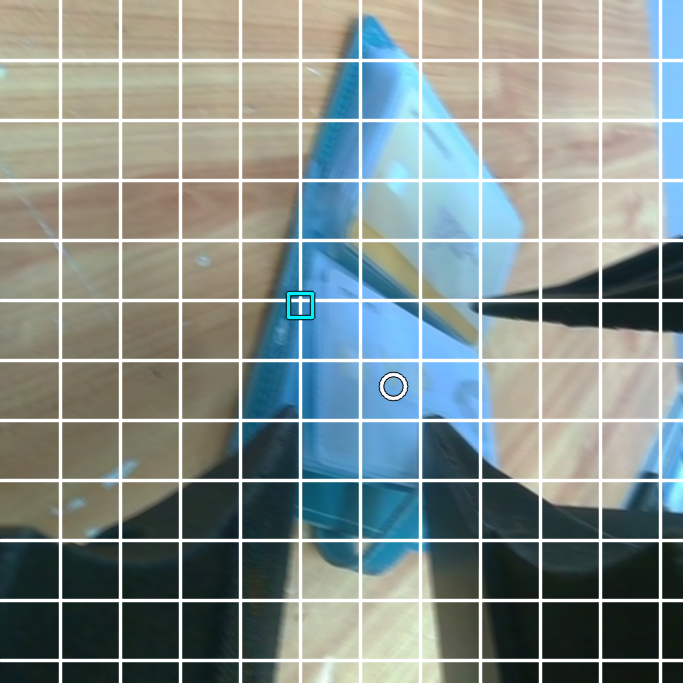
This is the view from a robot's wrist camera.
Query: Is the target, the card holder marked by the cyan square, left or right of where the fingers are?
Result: left
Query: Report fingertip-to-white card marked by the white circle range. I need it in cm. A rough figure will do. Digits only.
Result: 4
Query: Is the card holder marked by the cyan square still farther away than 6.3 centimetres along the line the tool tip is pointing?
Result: No
